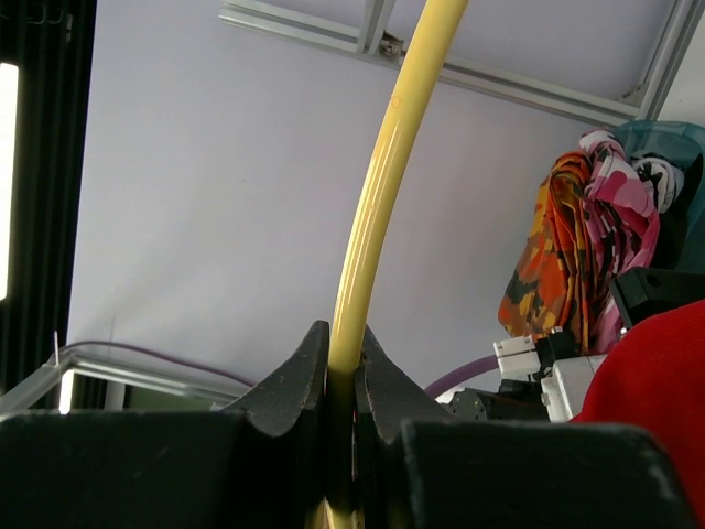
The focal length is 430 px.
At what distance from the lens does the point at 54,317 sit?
2.599 metres

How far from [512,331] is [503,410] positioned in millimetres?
441

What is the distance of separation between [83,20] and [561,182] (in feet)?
8.749

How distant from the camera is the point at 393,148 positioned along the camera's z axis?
81 mm

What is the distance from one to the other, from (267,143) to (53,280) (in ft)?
7.858

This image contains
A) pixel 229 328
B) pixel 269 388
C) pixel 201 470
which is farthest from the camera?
pixel 229 328

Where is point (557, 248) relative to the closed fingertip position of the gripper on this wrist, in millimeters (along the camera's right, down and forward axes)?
(254, -44, 373)

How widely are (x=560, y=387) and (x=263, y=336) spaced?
741 millimetres

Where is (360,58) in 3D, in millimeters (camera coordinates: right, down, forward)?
(14, -339, 695)

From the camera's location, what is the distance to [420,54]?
0.076 metres

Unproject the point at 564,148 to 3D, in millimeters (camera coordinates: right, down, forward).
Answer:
(373, -211, 753)

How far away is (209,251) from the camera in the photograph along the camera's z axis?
810 mm

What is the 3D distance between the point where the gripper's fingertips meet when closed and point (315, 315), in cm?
71.0

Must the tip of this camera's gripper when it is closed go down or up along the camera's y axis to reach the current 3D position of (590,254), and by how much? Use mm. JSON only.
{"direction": "up", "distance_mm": 37}

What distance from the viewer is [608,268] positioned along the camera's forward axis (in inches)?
19.86

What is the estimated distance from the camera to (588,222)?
0.475m

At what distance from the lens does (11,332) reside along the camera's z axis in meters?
2.283

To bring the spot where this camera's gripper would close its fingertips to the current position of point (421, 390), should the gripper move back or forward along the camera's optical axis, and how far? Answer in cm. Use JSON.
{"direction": "back", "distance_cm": 6.3}

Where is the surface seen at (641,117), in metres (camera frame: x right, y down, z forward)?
(0.473, -0.247, 0.697)

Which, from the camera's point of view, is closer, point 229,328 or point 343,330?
point 343,330

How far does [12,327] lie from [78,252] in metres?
2.004

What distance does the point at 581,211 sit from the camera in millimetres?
491

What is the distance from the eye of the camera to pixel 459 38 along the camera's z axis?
70.8 centimetres

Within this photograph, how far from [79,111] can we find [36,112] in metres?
0.270

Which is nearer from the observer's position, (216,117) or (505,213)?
(216,117)

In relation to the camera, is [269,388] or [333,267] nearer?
[269,388]

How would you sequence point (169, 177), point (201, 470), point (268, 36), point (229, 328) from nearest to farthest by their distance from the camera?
point (201, 470), point (268, 36), point (169, 177), point (229, 328)
